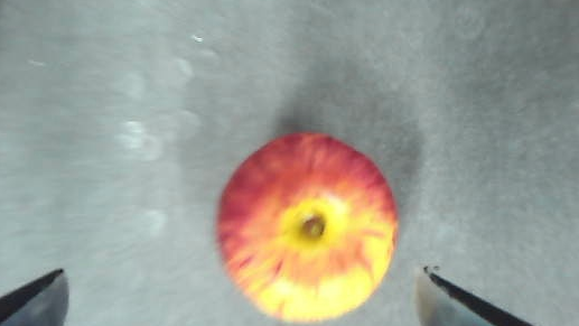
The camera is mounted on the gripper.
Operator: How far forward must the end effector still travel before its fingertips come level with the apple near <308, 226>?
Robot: 5.3cm.
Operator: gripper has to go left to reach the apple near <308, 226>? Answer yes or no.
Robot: No.
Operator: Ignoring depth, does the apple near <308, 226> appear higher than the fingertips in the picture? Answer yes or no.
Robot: Yes.
